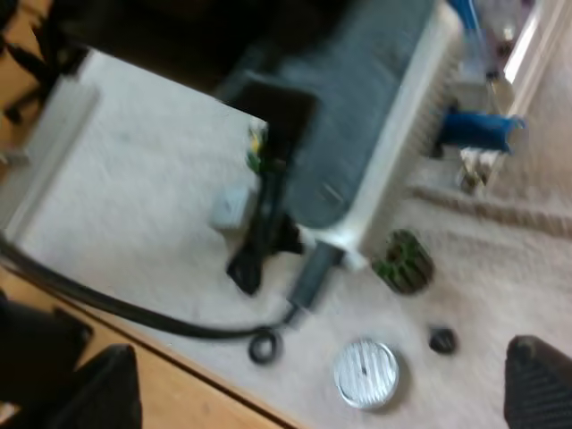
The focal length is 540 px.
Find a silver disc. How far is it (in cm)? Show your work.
Pixel: (365, 374)
Edge pixels: (363, 338), (368, 408)
Size in pixels = √((368 - 363)² + (408 - 338)²) = 70 px
Real size ≈ 4.9 cm
Distance from the camera = focal length · real size / size in pixels = 540 · 4.9 / 70 = 37.8 cm
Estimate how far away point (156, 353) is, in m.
0.53
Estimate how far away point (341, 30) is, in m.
0.17
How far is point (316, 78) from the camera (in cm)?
17.1
